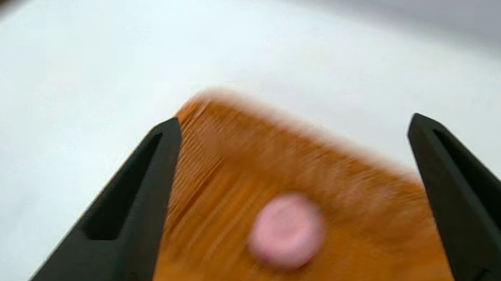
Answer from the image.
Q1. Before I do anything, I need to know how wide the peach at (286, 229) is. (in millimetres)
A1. 63 mm

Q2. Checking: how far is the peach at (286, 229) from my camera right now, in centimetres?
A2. 31.4 cm

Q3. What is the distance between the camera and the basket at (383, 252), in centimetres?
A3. 34.1 cm

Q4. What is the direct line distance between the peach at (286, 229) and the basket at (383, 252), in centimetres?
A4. 10.1 cm

